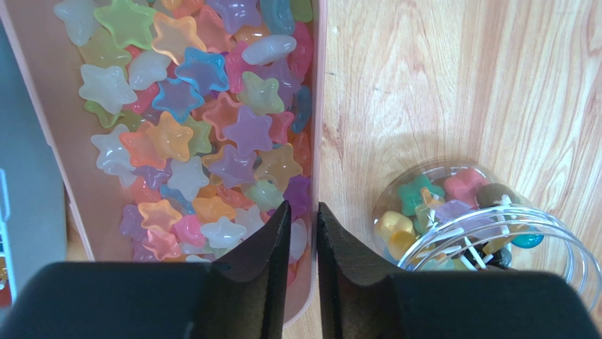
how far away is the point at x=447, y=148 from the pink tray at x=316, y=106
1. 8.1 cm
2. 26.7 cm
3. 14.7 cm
1. 8.1 cm
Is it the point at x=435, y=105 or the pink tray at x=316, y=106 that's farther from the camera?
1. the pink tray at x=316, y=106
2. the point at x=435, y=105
2. the point at x=435, y=105
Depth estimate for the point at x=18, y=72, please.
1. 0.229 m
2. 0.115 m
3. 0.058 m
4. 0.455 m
2. 0.115 m
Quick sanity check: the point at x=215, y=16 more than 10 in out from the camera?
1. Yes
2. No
2. No
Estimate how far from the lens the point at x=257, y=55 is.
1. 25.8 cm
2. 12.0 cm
2. 12.0 cm
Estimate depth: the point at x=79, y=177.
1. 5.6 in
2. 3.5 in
1. 5.6 in
